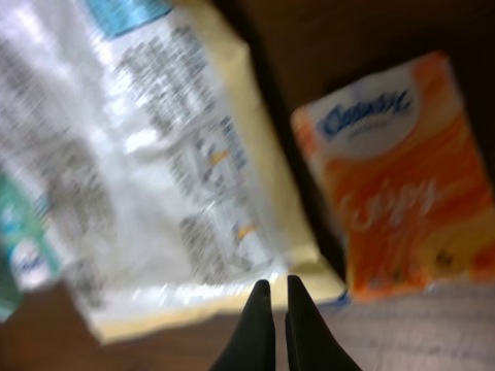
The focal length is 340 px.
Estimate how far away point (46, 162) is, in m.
0.136
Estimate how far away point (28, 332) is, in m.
0.241
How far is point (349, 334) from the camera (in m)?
0.145
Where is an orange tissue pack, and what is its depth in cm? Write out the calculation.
Position in the image: (385, 138)
Endpoints: (364, 77), (436, 281)
Size in pixels = √((436 − 364)² + (281 − 77)²) = 216 px
Real size ≈ 6.6 cm
Distance = focal length × real size / size in pixels = 340 × 6.6 / 216 = 10.4 cm
